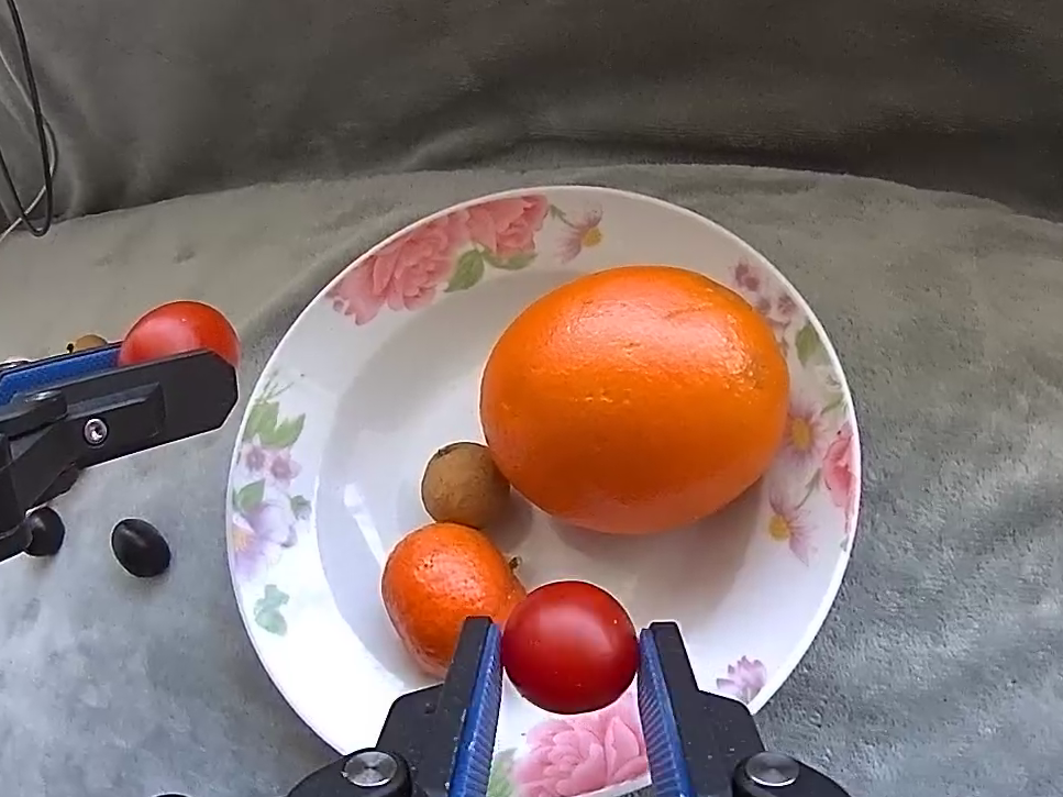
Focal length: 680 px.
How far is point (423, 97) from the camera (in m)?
0.25
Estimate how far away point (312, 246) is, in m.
0.26
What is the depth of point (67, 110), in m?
0.26
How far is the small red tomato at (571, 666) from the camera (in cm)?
12.4
